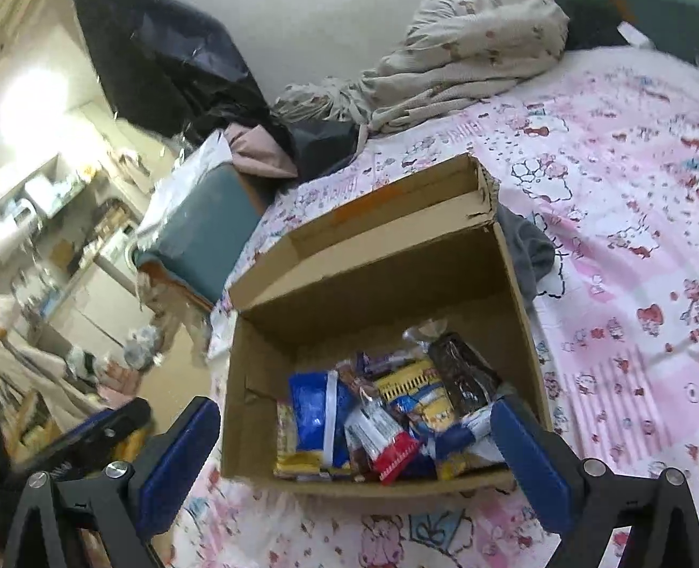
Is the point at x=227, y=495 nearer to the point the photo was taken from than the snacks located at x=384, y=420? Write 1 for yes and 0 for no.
0

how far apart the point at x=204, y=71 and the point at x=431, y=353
116.8cm

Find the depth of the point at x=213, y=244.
72.1cm

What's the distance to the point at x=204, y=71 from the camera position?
90.0cm

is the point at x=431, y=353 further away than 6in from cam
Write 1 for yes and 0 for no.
1

